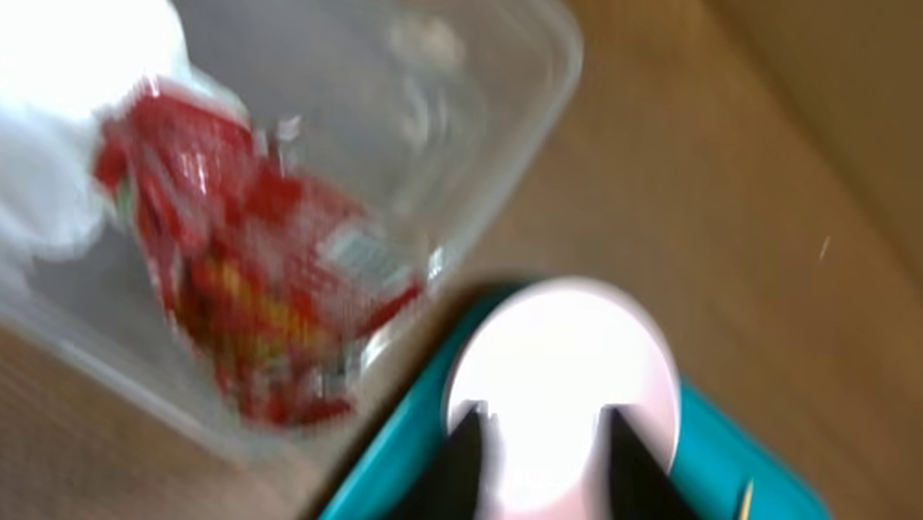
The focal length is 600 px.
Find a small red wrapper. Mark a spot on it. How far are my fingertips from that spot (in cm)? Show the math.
Where the fingertips would meet: at (541, 427), depth ≈ 9.5 cm
Small red wrapper: at (280, 281), depth ≈ 18.5 cm
Ahead = object depth − fingertip depth = 18.5 − 9.5 = 9.0 cm
Right of the fingertips ≈ -8.2 cm
Down from the fingertips ≈ -1.3 cm
Total distance = √(ahead² + right² + down²) = √(9.0² + (-8.2)² + (-1.3)²) = 12.2 cm
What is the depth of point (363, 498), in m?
0.062
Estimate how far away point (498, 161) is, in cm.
33.1
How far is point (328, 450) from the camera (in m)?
0.267
